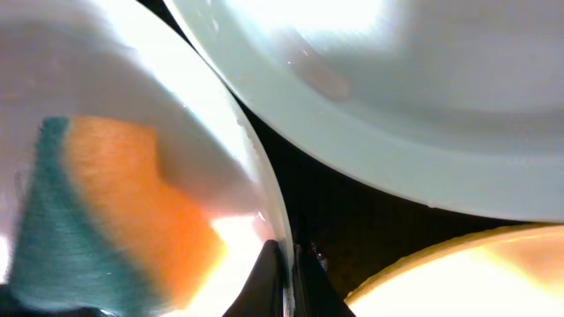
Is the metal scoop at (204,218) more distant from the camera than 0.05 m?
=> not in frame
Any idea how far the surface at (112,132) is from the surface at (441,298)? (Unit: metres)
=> 0.132 m
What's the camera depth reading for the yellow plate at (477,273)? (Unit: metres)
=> 0.094 m
